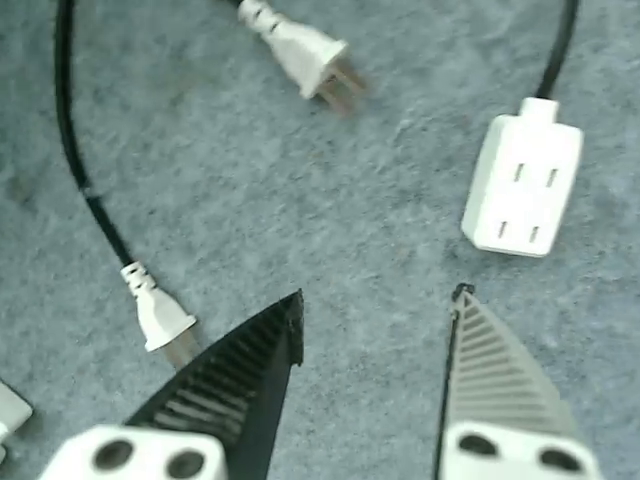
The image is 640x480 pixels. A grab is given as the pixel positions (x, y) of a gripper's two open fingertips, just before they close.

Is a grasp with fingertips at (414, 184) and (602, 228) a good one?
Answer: Yes

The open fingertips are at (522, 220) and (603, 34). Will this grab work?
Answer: No

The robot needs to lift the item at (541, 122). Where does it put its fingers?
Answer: [[448, 165], [585, 184]]

